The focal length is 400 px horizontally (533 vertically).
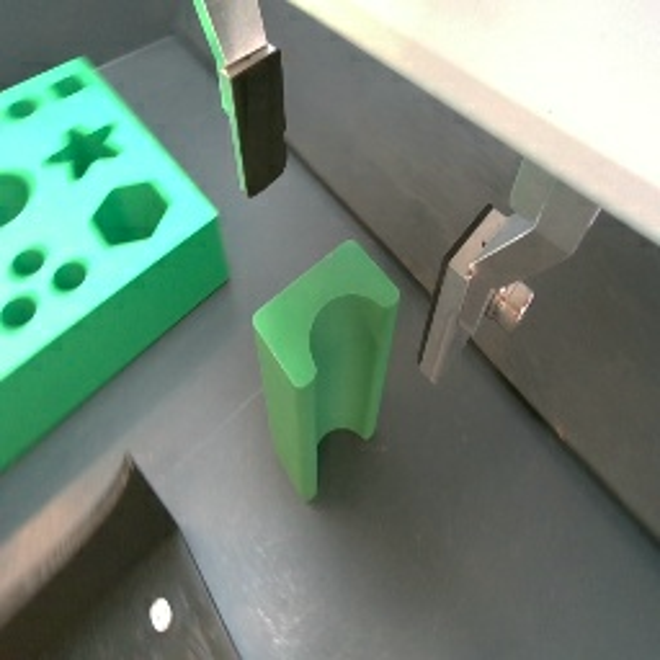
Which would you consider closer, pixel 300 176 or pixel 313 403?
pixel 313 403

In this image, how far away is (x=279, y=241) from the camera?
1.106 feet

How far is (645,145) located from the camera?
5.8cm

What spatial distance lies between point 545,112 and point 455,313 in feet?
0.177

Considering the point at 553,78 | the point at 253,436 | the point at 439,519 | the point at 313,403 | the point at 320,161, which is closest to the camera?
the point at 553,78

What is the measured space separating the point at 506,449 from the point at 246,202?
0.256 m

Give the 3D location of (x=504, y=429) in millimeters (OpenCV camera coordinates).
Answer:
(119, 48, 261)

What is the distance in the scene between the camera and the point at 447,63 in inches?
2.92

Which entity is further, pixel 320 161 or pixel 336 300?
pixel 320 161

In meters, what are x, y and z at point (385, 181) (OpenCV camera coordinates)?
(0.051, -0.090, 0.324)

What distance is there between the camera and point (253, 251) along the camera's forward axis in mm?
331

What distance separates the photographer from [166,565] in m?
0.216

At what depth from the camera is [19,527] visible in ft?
0.757

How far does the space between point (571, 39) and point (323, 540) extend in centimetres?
21.1

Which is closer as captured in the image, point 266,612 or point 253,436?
point 266,612

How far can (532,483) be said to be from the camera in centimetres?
24.5

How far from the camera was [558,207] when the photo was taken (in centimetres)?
8.6

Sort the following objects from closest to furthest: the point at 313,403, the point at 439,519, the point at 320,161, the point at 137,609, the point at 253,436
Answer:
the point at 313,403 < the point at 137,609 < the point at 439,519 < the point at 253,436 < the point at 320,161

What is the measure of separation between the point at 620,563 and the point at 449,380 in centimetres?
12.0

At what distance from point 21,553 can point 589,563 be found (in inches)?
12.58

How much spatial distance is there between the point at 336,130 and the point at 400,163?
0.231ft

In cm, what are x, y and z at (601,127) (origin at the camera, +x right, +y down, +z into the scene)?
(4.3, -2.3, 6.1)

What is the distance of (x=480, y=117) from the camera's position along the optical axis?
0.244ft
